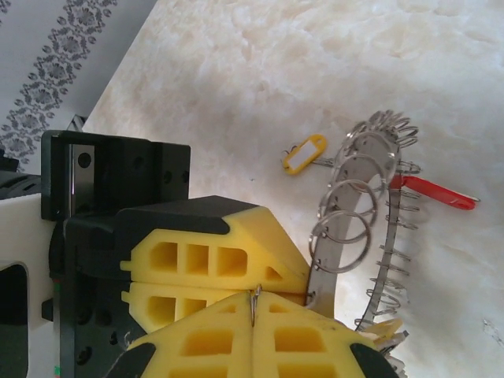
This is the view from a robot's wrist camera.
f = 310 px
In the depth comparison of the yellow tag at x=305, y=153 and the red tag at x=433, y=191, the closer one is the red tag.
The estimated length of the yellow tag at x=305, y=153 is 4.8 centimeters.
